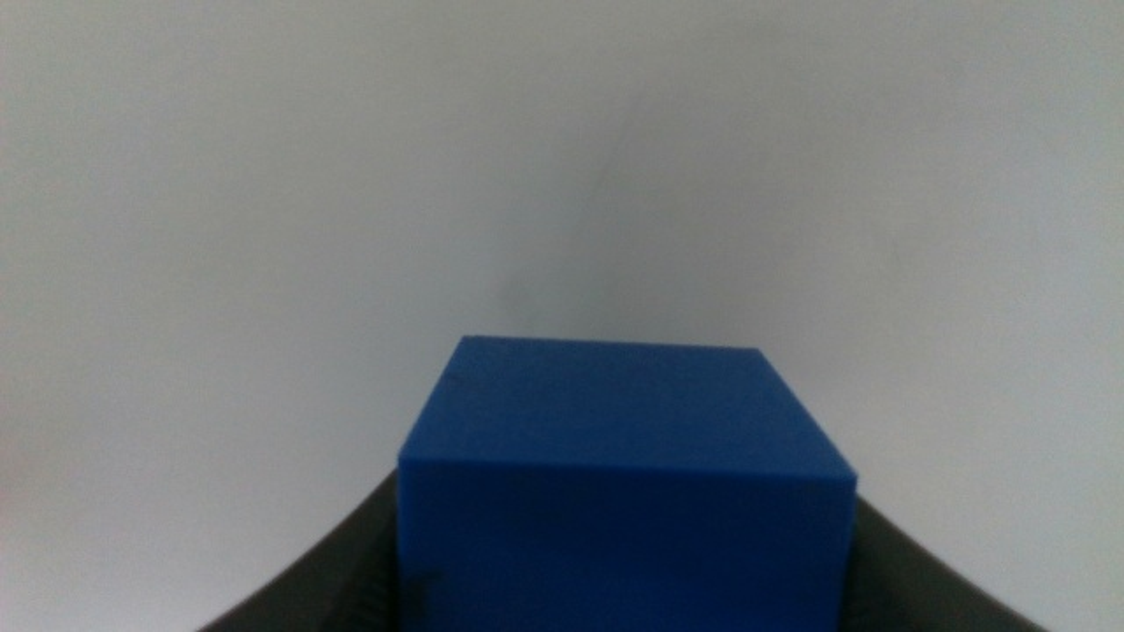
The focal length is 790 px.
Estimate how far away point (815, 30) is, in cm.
16.8
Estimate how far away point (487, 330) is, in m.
0.19
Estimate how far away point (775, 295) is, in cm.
18.1
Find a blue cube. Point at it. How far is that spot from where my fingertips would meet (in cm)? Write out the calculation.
Where the fingertips would meet: at (606, 526), depth ~ 11.9 cm
Blue cube: at (626, 476), depth ~ 9.7 cm
Ahead = object depth - fingertip depth = 9.7 - 11.9 = -2.2 cm
Right of the fingertips ~ 0.1 cm
Down from the fingertips ~ -1.2 cm
Distance = sqrt(ahead**2 + right**2 + down**2) = sqrt((-2.2)**2 + 0.1**2 + (-1.2)**2) = 2.5 cm
